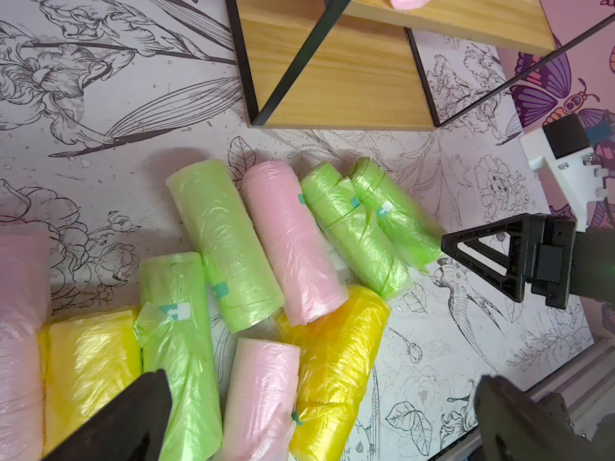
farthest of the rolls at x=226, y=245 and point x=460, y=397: point x=460, y=397
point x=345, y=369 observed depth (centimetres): 29
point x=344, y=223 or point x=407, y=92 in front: point x=344, y=223
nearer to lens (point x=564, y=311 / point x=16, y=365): point x=16, y=365
